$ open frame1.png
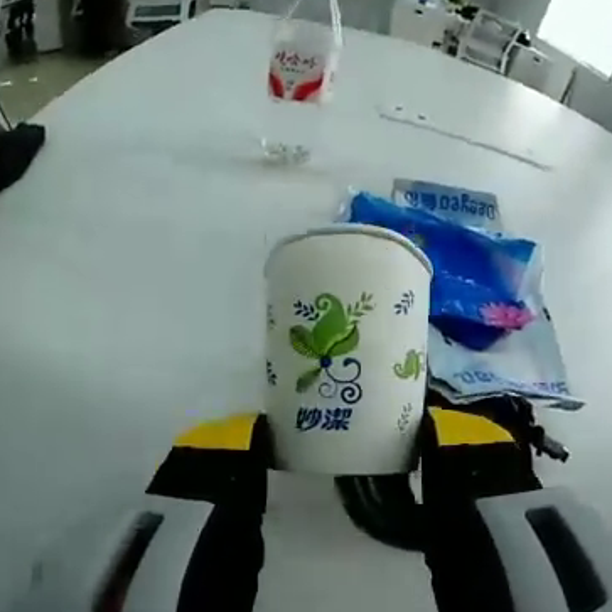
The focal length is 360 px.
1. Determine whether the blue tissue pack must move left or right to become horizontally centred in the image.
left
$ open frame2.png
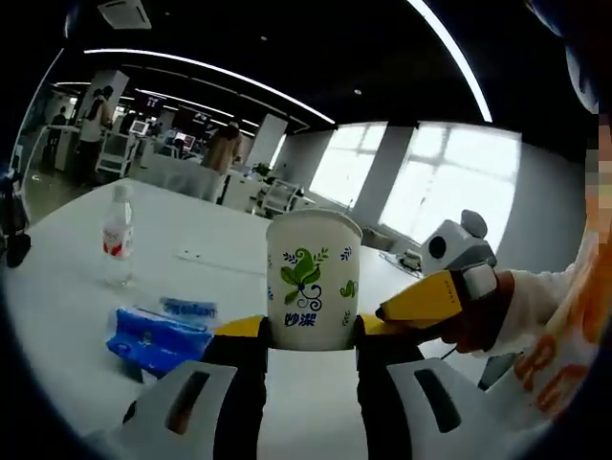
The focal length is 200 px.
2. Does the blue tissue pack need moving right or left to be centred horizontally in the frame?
right
